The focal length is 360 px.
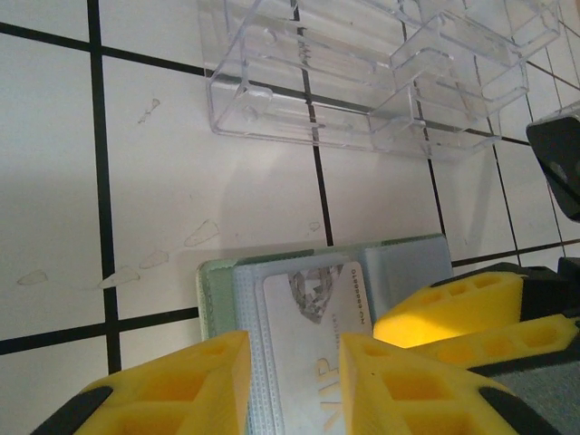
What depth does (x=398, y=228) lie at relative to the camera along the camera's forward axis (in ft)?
0.685

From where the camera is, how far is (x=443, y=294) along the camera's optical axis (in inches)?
5.94

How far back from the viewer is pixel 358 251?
0.171 metres

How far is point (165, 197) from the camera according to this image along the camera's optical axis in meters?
0.135

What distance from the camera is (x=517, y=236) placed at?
29.6 cm

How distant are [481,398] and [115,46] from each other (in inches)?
6.15

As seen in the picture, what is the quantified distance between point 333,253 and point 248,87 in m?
0.086

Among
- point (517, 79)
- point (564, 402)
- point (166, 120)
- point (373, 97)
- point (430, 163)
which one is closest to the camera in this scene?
point (564, 402)

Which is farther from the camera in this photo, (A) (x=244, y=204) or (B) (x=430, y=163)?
(B) (x=430, y=163)

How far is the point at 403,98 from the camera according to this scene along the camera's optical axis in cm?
23.6

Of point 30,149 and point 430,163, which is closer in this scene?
point 30,149

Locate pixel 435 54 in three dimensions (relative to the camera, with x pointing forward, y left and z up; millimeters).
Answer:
(170, -70, 79)

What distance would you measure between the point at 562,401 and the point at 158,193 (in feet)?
0.449

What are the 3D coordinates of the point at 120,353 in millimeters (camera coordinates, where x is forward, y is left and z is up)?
(117, 55, -44)

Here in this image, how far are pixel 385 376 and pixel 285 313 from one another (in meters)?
0.073

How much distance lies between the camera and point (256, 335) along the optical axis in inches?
5.15

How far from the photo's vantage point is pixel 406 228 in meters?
0.213
